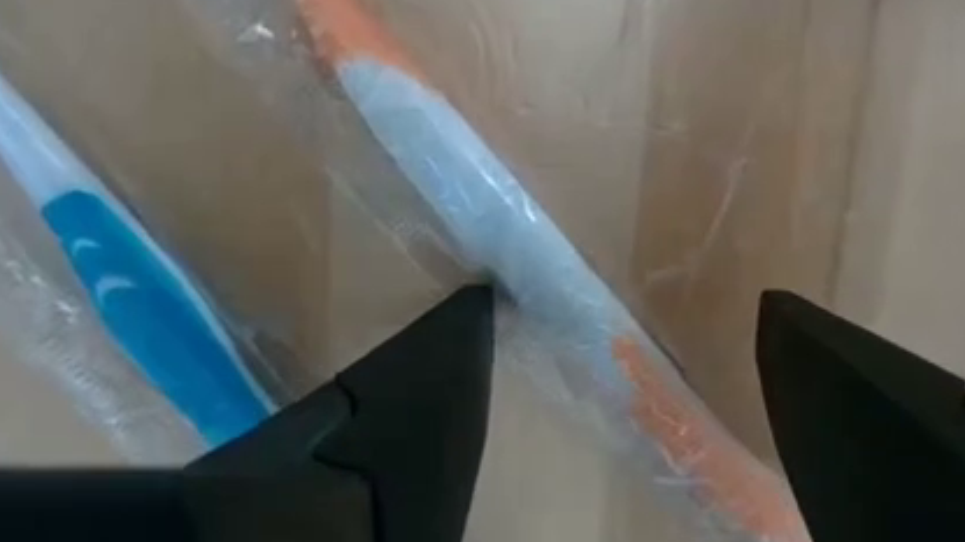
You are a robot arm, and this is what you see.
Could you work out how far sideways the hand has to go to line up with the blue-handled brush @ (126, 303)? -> Something like 0.065 m left.
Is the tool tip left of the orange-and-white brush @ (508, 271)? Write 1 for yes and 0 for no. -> 0
